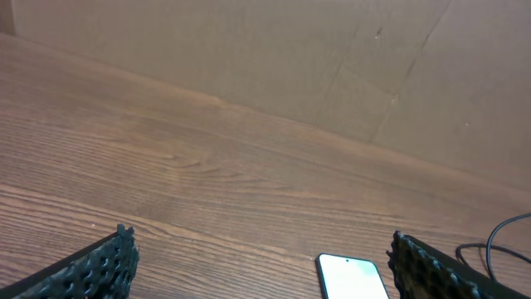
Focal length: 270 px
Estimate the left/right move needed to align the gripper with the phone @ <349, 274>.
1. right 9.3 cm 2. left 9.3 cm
1
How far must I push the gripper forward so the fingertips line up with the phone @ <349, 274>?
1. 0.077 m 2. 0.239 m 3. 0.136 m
3
